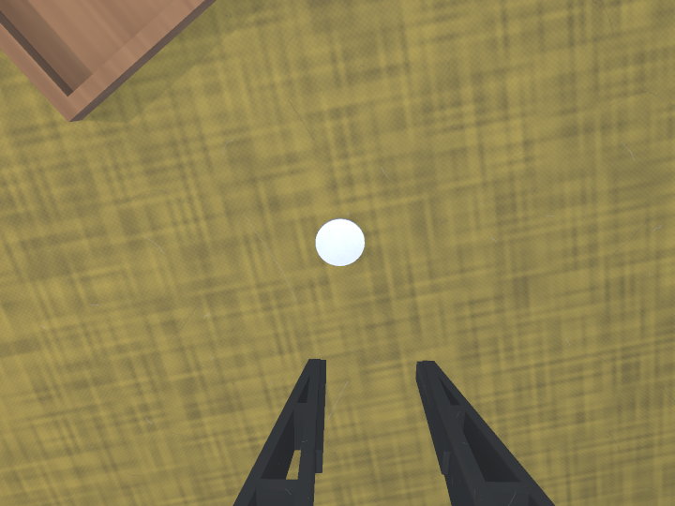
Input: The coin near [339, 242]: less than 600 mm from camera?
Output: yes
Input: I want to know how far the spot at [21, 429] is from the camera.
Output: 260 mm
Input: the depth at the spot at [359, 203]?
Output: 230 mm
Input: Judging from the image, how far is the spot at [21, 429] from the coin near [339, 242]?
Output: 191 mm
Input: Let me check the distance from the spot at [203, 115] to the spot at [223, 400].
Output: 140 mm
